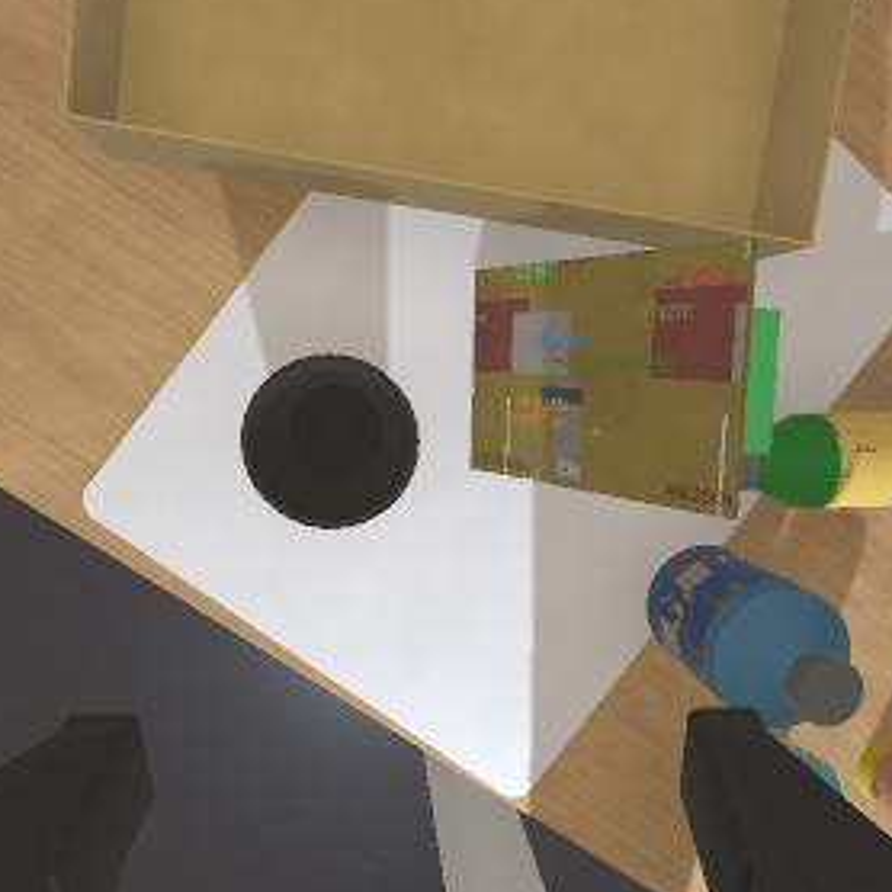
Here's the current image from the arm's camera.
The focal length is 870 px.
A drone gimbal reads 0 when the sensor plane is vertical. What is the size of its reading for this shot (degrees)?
82
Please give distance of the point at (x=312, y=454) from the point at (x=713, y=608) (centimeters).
21.8
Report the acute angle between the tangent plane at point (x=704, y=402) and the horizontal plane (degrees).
62
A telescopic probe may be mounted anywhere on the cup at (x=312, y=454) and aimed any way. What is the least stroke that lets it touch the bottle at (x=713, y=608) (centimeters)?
15.8
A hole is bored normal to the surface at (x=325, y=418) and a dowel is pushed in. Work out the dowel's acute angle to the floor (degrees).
90
